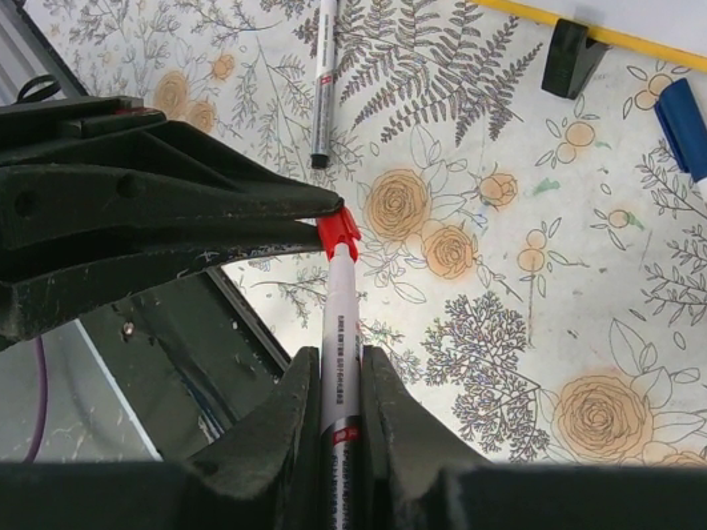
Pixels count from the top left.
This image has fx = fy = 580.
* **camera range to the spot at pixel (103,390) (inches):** 17.8
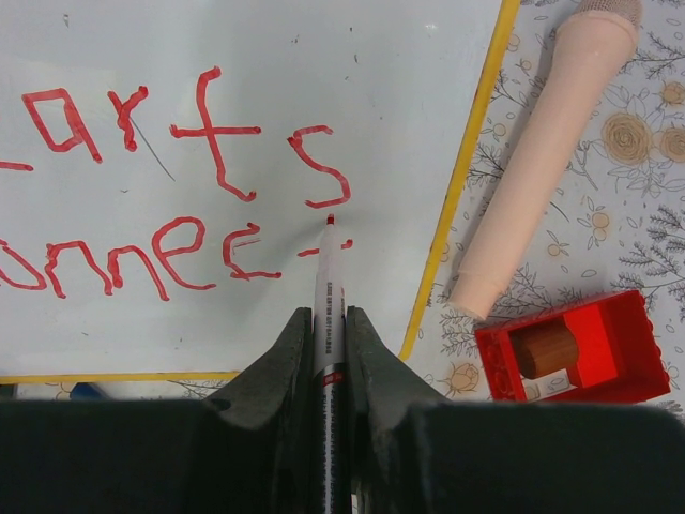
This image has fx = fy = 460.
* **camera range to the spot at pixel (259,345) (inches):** 9.3
